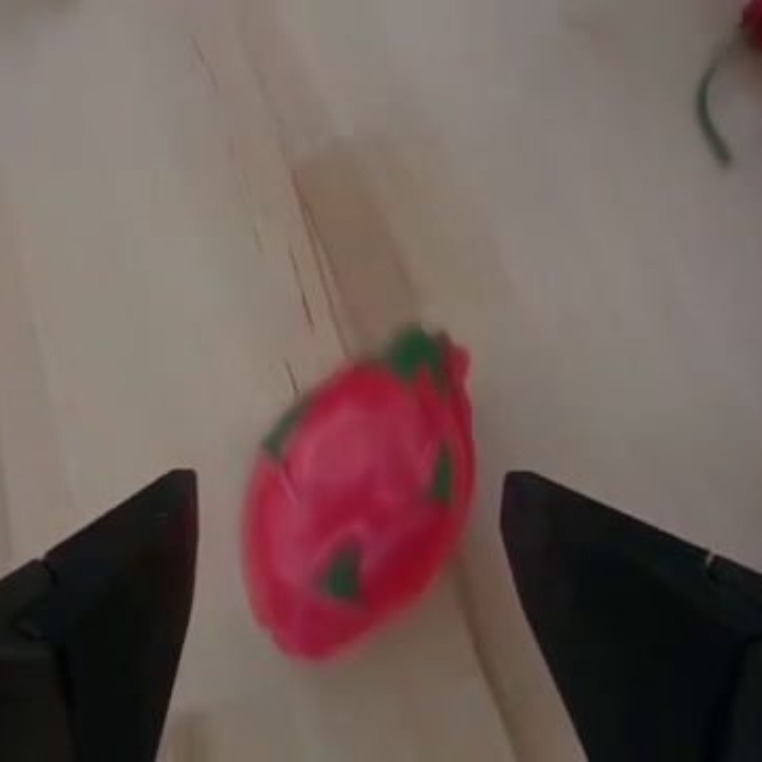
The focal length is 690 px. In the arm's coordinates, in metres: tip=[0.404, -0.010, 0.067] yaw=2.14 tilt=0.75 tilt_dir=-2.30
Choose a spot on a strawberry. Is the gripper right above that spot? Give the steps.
Strawberry: at (363, 509)
Spot straight below the gripper: (375, 531)
Offset right in the image: about -0.002 m
Offset up in the image: about 0.005 m
Image right, in the arm's axes = (cos(yaw), sin(yaw)) = (cos(2.14), sin(2.14)) = (-0.539, 0.842)
Image up, in the arm's axes = (-sin(yaw), cos(yaw)) = (-0.842, -0.539)
Move = offset right * image right + offset up * image up = -0.002 * (-0.539, 0.842) + 0.005 * (-0.842, -0.539) = (-0.003, -0.004) m
Target = tip + move = (0.404, -0.010) + (-0.003, -0.004) = (0.401, -0.014) m
Distance to move = sqrt((-0.003)^2 + (-0.004)^2) = 0.005 m
Lined up (within 0.02 m)? 0.005 < 0.02, so yes
